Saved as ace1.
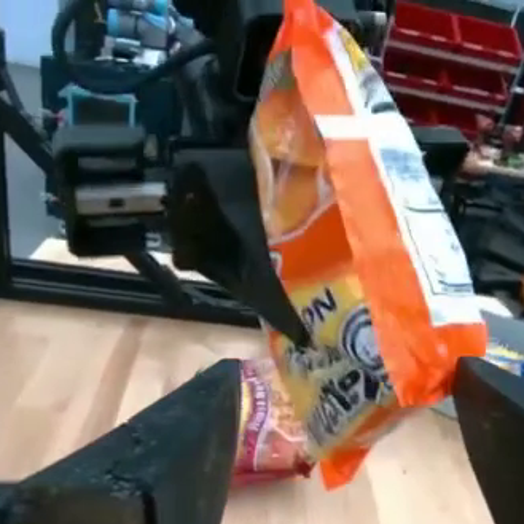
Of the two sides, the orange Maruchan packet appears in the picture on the right.
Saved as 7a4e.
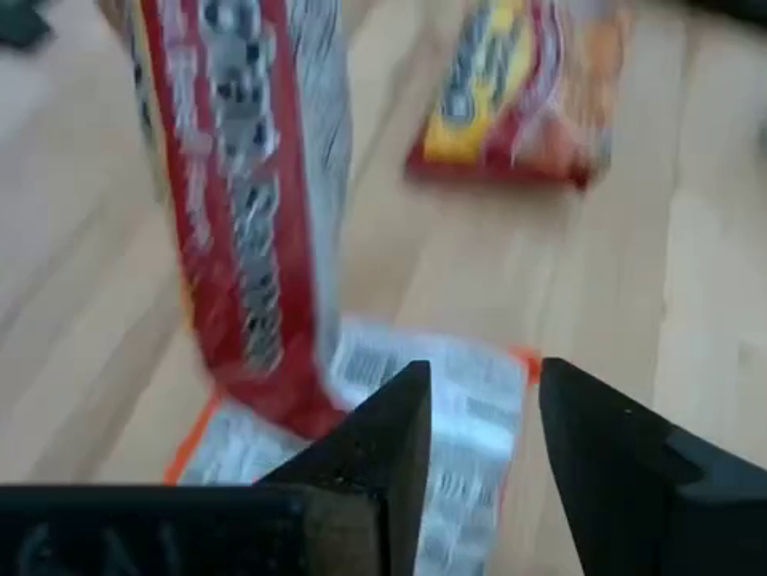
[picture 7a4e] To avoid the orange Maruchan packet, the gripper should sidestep left.
